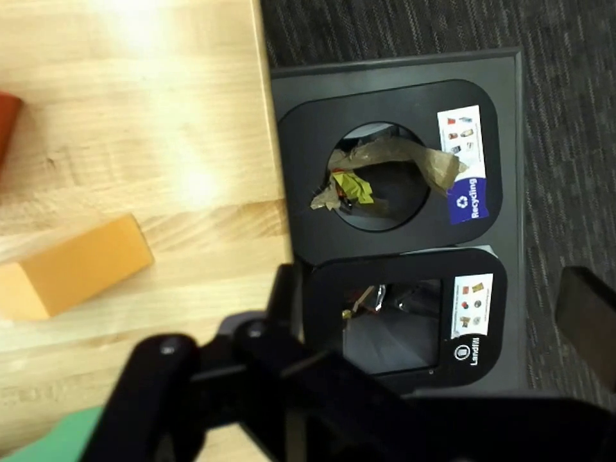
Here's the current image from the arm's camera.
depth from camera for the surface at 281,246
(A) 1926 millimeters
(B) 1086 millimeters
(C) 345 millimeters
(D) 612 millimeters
(C)
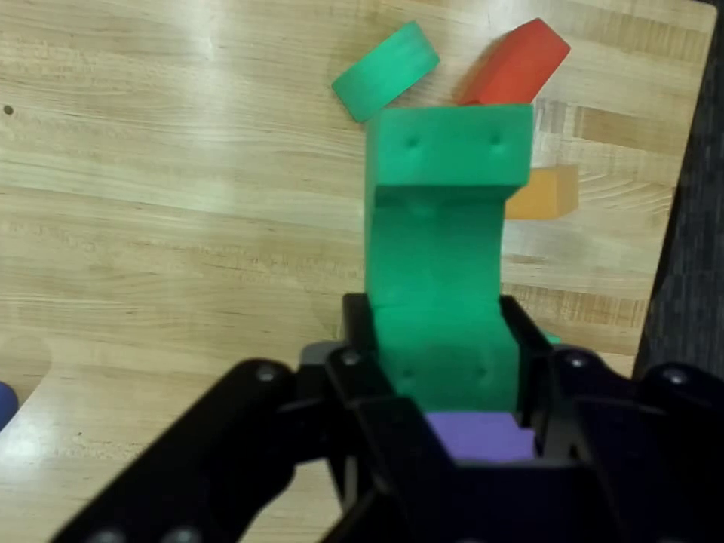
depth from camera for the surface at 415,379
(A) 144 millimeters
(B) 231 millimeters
(A)
